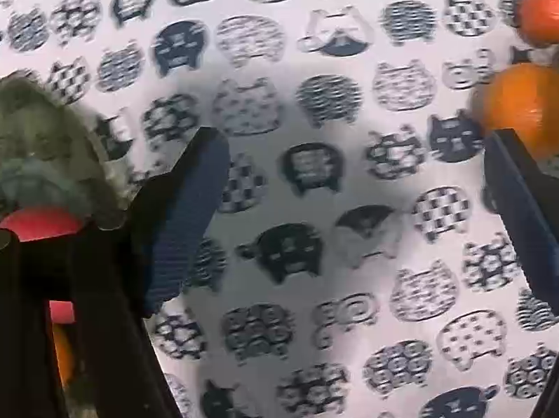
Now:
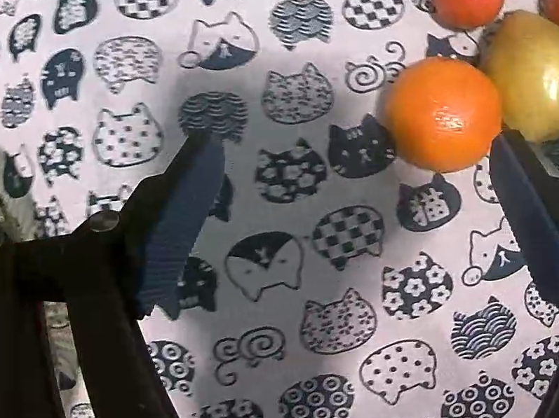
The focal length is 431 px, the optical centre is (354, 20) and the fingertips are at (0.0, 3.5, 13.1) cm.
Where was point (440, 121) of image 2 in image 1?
[534, 115]
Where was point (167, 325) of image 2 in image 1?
[271, 289]
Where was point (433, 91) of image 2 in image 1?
[529, 90]
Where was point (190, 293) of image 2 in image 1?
[297, 258]
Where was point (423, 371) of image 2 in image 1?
[493, 340]
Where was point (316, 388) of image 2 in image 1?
[399, 354]
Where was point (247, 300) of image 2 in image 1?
[348, 267]
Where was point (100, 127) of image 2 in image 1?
[221, 96]
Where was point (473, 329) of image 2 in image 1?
[535, 303]
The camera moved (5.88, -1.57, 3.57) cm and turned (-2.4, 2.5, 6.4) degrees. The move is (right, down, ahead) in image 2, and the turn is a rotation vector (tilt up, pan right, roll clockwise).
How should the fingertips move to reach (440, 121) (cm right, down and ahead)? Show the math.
In image 1: (534, 115)
Lens distortion: too large to triangulate
Estimated depth ~ 20.6 cm
Right of the camera ~ 4.3 cm
Down from the camera ~ 5.0 cm
From the fingertips = (right, down, depth) - fingertips = (4.3, 5.0, 20.6) - (0.0, 3.5, 13.1) = (4.3, 1.5, 7.5) cm
Between the fingers? no
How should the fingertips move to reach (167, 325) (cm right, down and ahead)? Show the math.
In image 1: (271, 289)
Lens distortion: too large to triangulate
Estimated depth ~ 16.4 cm
Right of the camera ~ -9.5 cm
Down from the camera ~ 15.6 cm
From the fingertips = (right, down, depth) - fingertips = (-9.5, 15.6, 16.4) - (0.0, 3.5, 13.1) = (-9.5, 12.1, 3.3) cm
Between the fingers? no
